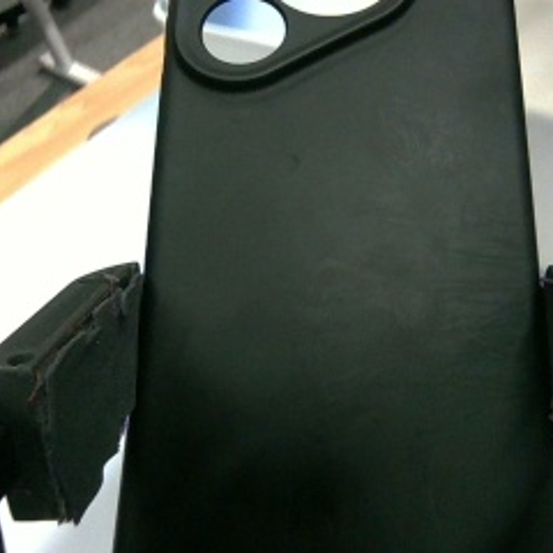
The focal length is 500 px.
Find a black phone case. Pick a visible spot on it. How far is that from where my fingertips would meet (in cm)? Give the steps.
Where the fingertips would meet: at (335, 310), depth ≈ 11.4 cm
Black phone case: at (342, 432), depth ≈ 8.3 cm
Ahead = object depth - fingertip depth = 8.3 - 11.4 = -3.1 cm
Right of the fingertips ≈ -0.1 cm
Down from the fingertips ≈ 1.8 cm
Distance = sqrt(ahead^2 + right^2 + down^2) = sqrt((-3.1)^2 + (-0.1)^2 + 1.8^2) = 3.6 cm
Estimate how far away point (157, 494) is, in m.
0.081
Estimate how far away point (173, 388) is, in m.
0.084
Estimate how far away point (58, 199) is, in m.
0.340
